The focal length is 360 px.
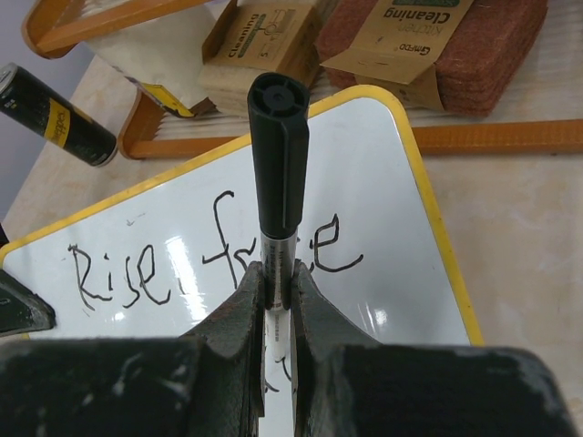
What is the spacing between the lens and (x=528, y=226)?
0.786ft

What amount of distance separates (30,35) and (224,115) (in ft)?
0.650

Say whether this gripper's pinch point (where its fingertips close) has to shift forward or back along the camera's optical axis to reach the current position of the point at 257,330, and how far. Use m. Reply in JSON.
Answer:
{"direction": "back", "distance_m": 0.053}

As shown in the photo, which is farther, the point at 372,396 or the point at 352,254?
the point at 352,254

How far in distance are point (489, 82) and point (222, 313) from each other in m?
0.229

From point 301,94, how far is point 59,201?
0.569 metres

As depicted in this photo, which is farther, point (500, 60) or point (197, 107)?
point (197, 107)

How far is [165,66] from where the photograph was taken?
0.356 metres

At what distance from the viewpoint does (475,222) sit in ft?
0.839

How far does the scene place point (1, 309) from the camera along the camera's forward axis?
0.812 feet

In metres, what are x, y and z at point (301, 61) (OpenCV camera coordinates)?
(0.010, -0.150, 0.333)

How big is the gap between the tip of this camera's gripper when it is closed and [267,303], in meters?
0.020

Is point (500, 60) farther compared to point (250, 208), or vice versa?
point (500, 60)

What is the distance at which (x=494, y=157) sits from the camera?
267 mm

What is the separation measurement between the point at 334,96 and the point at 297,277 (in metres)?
0.090

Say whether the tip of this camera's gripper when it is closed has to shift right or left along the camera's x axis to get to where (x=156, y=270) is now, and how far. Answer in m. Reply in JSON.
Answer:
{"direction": "left", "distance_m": 0.079}

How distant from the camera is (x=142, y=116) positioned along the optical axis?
458 millimetres

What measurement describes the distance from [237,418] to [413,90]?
0.261 m

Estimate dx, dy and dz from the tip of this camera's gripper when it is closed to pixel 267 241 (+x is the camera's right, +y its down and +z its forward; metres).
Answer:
(-0.003, -0.014, -0.046)

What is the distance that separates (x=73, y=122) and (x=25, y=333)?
0.293 metres

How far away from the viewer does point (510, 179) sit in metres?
0.256

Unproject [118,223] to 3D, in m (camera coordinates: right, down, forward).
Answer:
(-0.106, 0.001, 0.219)

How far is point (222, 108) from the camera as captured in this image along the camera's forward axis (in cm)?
38.8

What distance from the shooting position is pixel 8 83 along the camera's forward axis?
0.388 metres

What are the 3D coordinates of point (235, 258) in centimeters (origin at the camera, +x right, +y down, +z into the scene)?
(-3.1, 2.0, 19.8)

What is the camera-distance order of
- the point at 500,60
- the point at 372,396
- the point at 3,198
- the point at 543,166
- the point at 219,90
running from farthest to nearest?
the point at 3,198
the point at 219,90
the point at 543,166
the point at 500,60
the point at 372,396

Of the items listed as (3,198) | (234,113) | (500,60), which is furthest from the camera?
(3,198)
